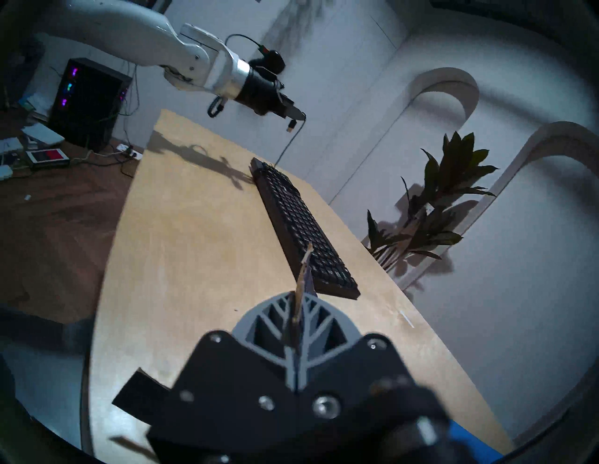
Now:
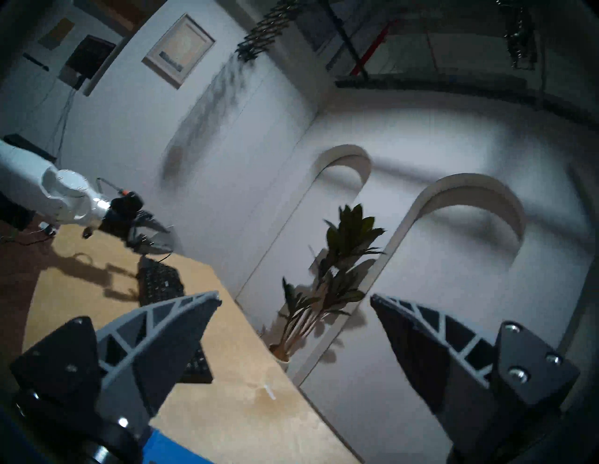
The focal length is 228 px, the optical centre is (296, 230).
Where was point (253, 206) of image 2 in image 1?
[333, 134]
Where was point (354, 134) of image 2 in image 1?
[458, 57]
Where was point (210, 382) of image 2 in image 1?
[356, 298]
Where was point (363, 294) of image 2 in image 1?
[459, 238]
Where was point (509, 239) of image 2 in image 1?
out of view
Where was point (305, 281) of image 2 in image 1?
[389, 218]
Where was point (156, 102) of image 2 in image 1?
[237, 16]
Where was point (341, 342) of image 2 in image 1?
[421, 285]
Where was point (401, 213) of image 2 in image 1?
[512, 153]
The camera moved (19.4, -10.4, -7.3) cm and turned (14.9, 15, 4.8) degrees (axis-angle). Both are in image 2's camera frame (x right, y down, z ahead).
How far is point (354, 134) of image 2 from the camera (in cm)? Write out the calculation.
Same point in image 1: (458, 57)
Lens distortion: too large to triangulate
Depth ~ 239.9 cm
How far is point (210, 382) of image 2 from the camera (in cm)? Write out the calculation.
Same point in image 1: (356, 298)
Lens distortion: too large to triangulate
Depth ~ 43.0 cm
